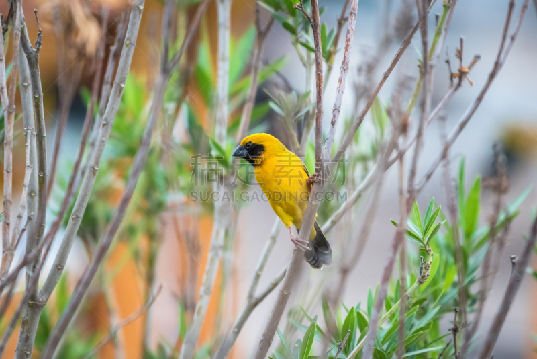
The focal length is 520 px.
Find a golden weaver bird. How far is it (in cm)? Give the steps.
Pixel: (285, 191)
Edge pixels: (256, 134), (327, 265)
Span in the image = sqrt((327 - 256)^2 + (265 - 134)^2) = 149 px
Physical span: about 13.0 cm
Distance = focal length * physical span / span in the image = 520 * 13.0 / 149 = 45.4 cm
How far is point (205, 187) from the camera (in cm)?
49.5
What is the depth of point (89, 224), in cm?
52.7
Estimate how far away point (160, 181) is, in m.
0.542
